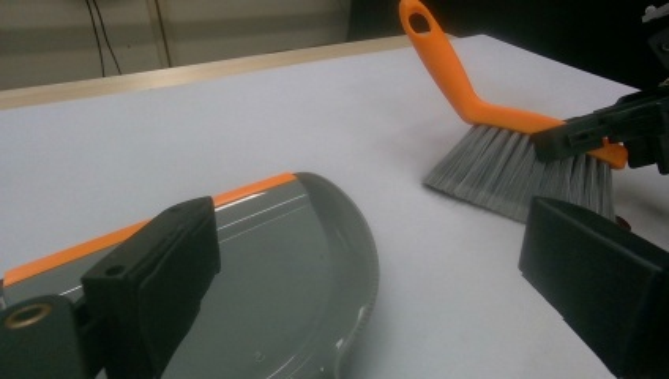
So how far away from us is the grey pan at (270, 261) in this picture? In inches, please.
8.0 in.
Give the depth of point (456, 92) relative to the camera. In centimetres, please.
26.3 cm.
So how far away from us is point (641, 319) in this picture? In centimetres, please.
6.3 cm.
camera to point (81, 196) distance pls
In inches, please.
9.1 in.
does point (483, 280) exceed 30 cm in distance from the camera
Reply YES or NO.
NO.
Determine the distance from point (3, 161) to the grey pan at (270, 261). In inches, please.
8.6 in.
